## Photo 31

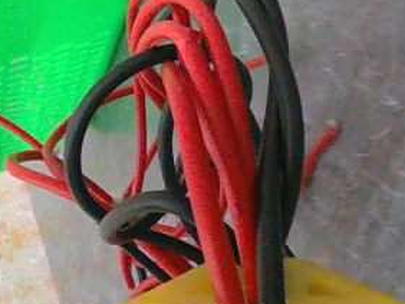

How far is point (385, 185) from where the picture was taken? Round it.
18 centimeters
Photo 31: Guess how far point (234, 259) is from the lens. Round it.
8 centimeters
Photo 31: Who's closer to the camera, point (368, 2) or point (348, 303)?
point (348, 303)
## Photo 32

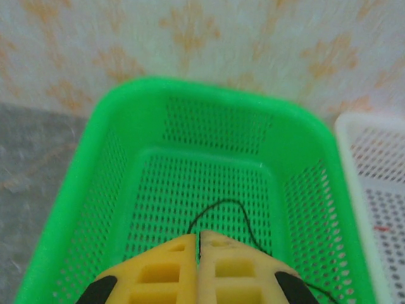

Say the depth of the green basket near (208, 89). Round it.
29 centimeters
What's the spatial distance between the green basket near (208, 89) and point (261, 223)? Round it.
18 centimeters
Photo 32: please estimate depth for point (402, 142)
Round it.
32 centimeters
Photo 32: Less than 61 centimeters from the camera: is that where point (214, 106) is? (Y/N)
Y
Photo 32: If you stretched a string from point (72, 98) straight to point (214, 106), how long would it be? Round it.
19 centimeters
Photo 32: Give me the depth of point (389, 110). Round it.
30 centimeters
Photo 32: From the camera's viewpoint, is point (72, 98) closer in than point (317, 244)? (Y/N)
N
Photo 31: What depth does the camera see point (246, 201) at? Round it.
8 centimeters
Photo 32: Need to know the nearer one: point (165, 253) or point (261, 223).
point (165, 253)
